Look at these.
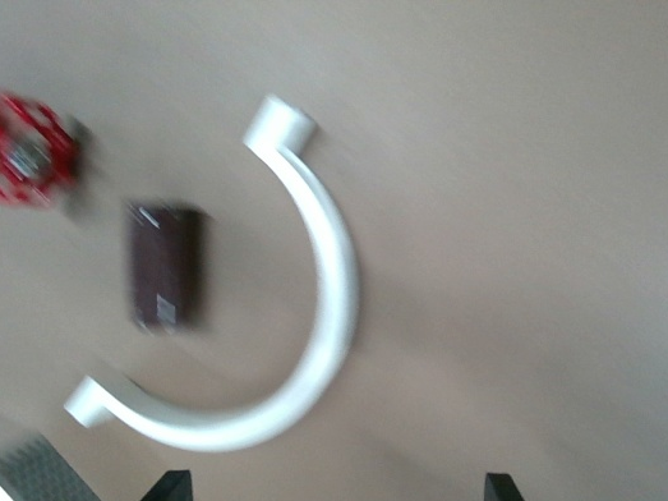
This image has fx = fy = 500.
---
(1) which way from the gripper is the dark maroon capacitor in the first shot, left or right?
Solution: Left
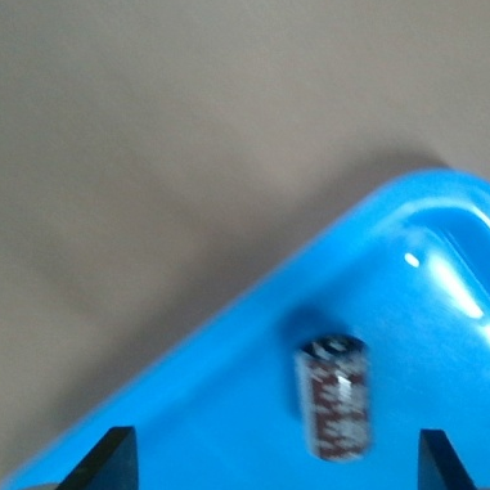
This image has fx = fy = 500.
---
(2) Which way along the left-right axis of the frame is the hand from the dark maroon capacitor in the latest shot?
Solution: Left
